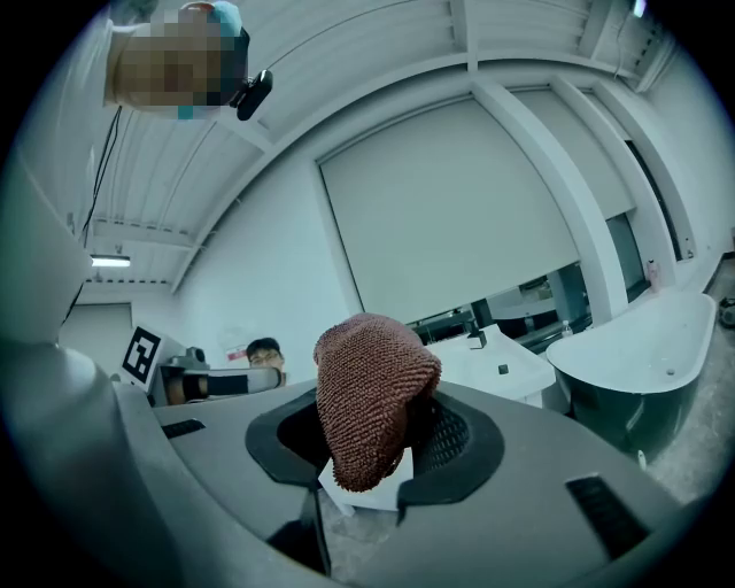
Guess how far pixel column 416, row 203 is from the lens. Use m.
1.074 m

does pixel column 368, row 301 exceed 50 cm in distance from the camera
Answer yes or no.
Yes

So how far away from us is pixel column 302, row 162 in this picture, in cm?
121.3 cm

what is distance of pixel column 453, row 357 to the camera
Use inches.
29.8 in

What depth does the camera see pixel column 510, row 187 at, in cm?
85.2 cm

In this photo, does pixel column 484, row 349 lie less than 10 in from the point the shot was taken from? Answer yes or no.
No

